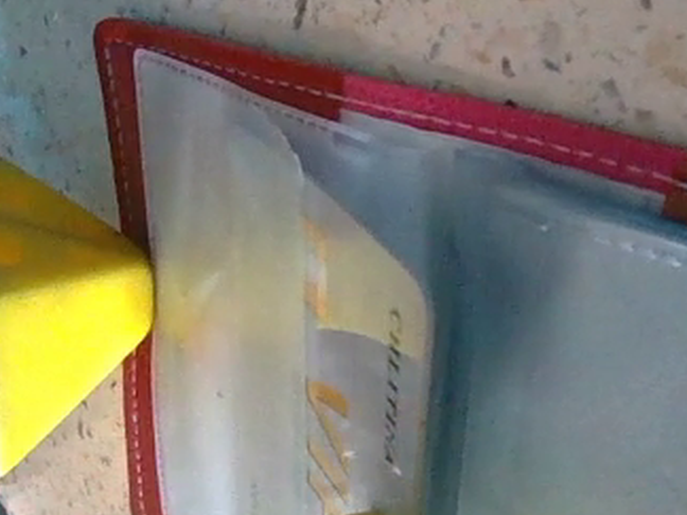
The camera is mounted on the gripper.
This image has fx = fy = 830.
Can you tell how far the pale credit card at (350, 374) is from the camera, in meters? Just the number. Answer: 0.099
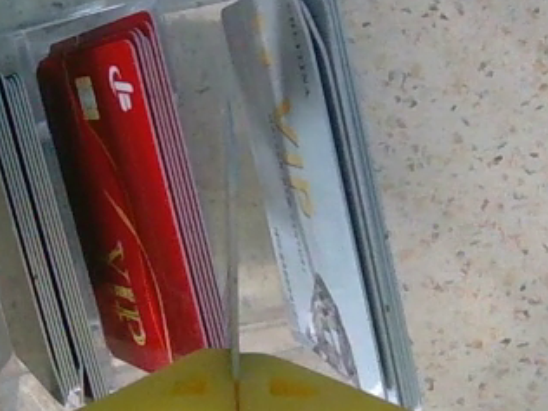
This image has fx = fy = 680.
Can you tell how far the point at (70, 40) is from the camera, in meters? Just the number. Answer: 0.166
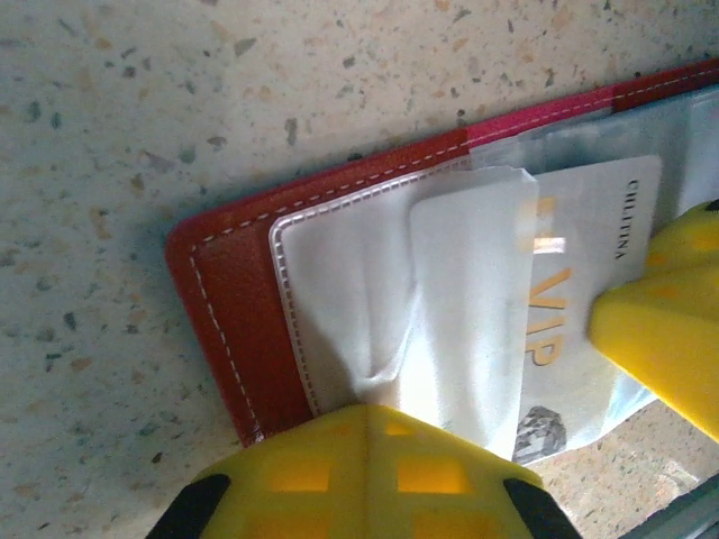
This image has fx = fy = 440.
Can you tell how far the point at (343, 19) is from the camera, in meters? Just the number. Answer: 0.071
